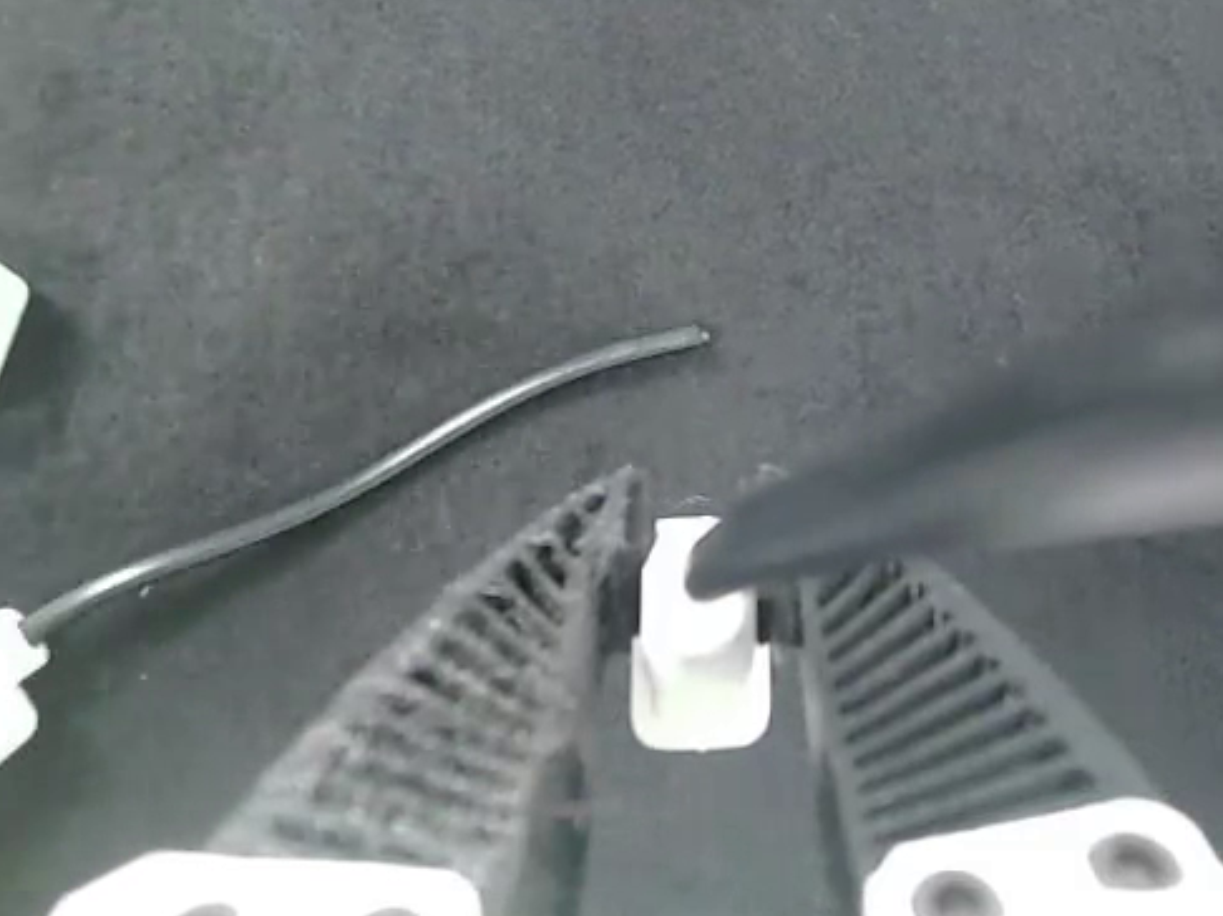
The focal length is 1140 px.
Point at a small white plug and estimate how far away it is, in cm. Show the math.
Location: (698, 655)
Edges: (637, 632), (756, 632)
Size in the image = 756 - 637 = 119 px
True size: about 1.2 cm
Depth = focal length * true size / size in the image = 1140 * 1.2 / 119 = 11.5 cm
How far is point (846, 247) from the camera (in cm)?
23.9
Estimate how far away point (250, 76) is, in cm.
23.3
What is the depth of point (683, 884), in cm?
20.6
